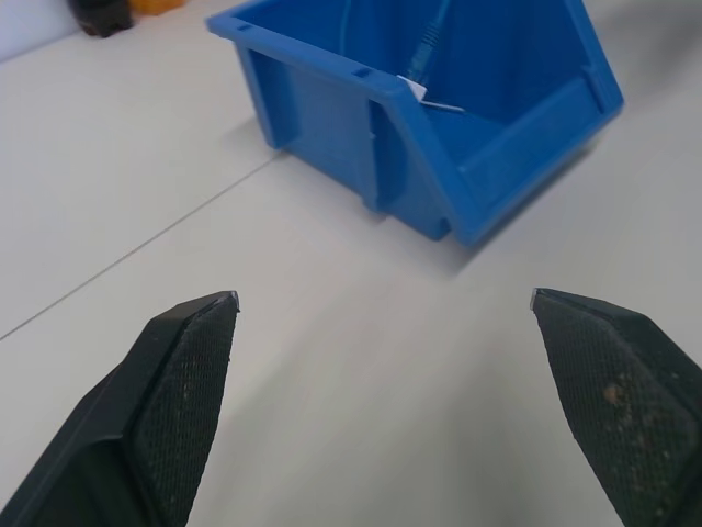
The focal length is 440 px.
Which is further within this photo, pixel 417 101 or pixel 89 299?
pixel 89 299

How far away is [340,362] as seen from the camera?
0.17 metres

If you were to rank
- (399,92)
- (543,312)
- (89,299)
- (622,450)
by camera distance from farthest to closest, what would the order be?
(89,299) > (399,92) > (543,312) > (622,450)

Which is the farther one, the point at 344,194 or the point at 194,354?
the point at 344,194

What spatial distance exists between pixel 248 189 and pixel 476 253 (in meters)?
0.14

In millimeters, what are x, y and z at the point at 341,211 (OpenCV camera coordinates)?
(-5, -29, 235)

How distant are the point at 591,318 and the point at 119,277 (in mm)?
220

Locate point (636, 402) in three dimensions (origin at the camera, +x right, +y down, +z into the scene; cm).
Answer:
(4.4, 2.1, 6.6)

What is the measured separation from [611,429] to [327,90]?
165 mm

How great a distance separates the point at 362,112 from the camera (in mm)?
169

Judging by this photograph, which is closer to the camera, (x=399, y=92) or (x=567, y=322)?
(x=567, y=322)

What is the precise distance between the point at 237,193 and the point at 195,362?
0.636 ft

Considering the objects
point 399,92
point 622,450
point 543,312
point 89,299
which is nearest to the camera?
point 622,450

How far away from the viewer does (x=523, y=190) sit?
0.595ft

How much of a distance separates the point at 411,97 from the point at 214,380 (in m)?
0.12

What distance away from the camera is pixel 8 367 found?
197 millimetres

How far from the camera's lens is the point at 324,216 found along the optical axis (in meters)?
0.23

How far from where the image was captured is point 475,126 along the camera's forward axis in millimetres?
252

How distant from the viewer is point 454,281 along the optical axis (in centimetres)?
19.3

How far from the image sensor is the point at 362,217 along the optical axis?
0.23 m

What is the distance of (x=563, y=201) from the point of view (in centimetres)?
21.3

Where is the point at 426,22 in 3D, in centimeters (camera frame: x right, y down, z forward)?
(4.4, -14.1, 25.0)

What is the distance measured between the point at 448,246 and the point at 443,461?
102 millimetres
